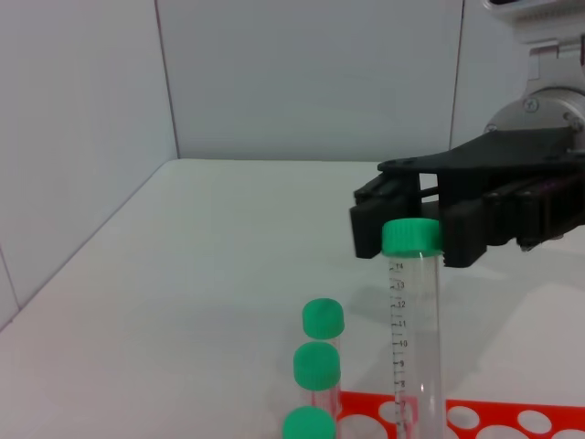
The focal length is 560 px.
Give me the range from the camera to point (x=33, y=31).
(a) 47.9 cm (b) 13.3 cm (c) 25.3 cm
a
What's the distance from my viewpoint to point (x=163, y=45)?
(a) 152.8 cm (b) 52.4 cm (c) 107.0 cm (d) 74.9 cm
d
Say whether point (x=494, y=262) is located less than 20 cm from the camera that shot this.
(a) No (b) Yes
a
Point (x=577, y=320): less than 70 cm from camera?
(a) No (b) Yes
b
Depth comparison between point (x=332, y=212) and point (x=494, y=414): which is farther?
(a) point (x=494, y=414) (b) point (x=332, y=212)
b
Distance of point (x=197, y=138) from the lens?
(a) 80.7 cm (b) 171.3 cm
a
